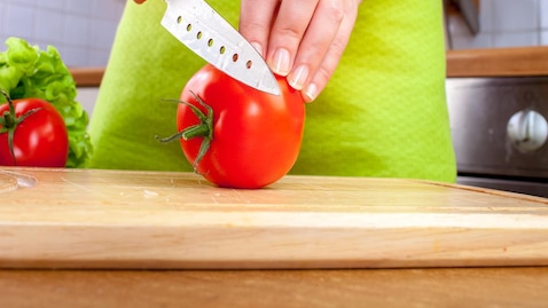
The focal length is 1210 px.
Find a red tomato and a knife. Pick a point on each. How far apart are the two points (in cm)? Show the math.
Red tomato: at (242, 129), depth ≈ 81.6 cm
Knife: at (208, 30), depth ≈ 81.5 cm
Gap in the image plane ≈ 7.1 cm
Depth gap = 81.6 - 81.5 = 0.1 cm
Distance = sqrt(gap in the image plane^2 + depth gap^2) = sqrt(7.1^2 + 0.1^2) = 7.1 cm
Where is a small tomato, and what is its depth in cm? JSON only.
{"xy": [21, 135], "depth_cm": 94.2}
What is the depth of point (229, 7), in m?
1.024
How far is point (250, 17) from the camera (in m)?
0.820
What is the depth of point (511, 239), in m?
0.722
